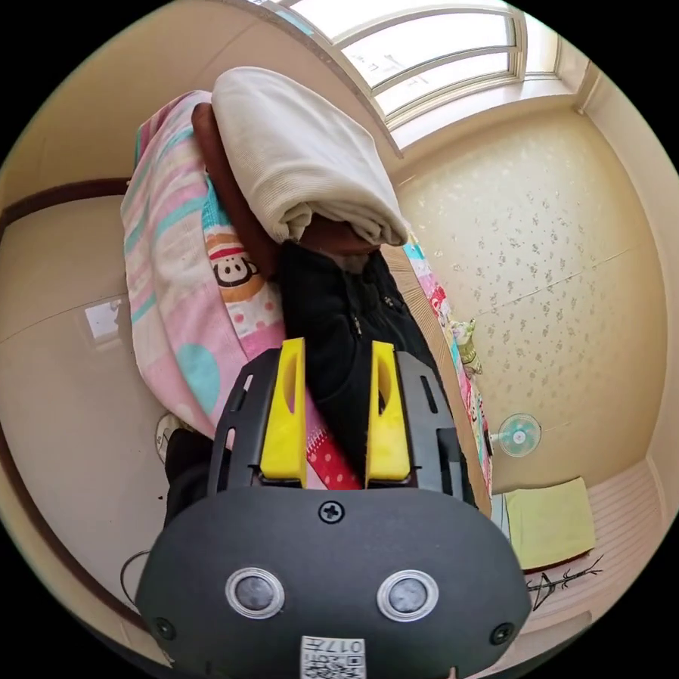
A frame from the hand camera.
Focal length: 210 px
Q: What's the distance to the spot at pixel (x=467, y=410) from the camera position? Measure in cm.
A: around 121.4 centimetres
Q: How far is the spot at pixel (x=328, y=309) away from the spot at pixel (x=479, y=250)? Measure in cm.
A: around 196.5 centimetres
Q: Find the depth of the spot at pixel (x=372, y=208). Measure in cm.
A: around 25.4 centimetres
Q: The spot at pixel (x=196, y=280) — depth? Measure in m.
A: around 0.196 metres
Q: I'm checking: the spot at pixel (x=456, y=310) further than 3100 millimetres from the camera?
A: no
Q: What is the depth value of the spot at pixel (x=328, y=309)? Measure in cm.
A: around 22.3 centimetres
